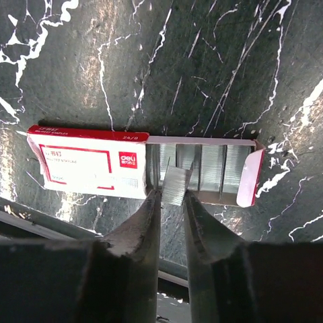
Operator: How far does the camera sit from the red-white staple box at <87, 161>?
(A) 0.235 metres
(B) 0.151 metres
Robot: B
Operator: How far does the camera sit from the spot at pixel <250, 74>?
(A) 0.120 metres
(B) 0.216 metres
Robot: A
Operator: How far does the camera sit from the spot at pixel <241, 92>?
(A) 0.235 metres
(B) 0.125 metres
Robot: B
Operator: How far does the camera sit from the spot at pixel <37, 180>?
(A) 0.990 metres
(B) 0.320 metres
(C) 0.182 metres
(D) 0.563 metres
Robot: C
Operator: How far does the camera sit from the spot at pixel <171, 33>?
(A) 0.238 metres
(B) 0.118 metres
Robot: B
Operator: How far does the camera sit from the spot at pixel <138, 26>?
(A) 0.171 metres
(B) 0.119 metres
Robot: B
